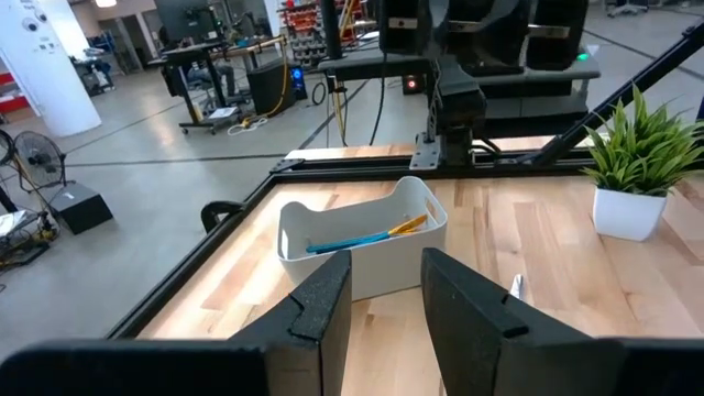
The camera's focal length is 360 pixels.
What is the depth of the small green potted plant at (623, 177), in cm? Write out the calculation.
True span ~ 15.3 cm
Edges: (595, 225), (666, 105)
Span in the image = sqrt((666 - 595)**2 + (225 - 105)**2) = 139 px
Depth = focal length * true span / span in the image = 360 * 15.3 / 139 = 39.6 cm
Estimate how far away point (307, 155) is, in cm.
84.9
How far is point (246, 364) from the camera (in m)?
0.04
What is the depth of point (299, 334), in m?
0.06
